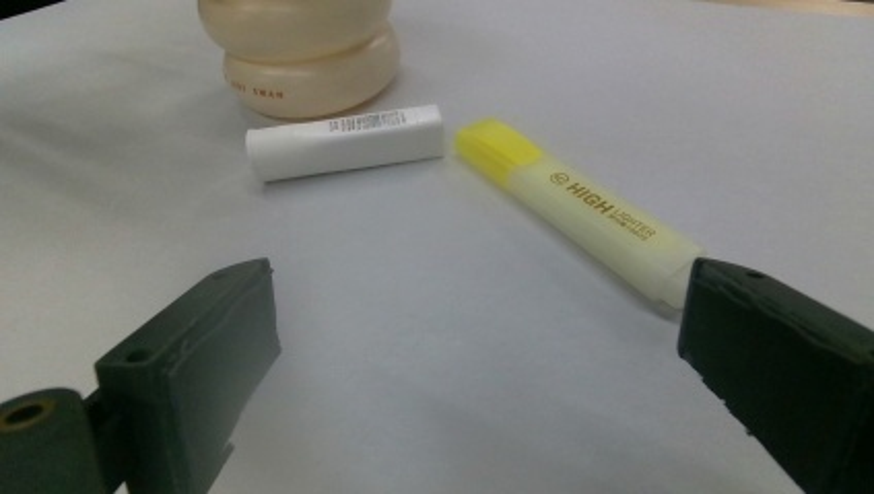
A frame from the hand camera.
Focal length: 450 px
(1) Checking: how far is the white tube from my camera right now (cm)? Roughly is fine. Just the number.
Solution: 20
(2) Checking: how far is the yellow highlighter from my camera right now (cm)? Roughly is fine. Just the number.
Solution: 16
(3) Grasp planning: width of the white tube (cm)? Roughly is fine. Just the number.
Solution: 2
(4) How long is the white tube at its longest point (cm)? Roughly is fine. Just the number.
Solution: 9
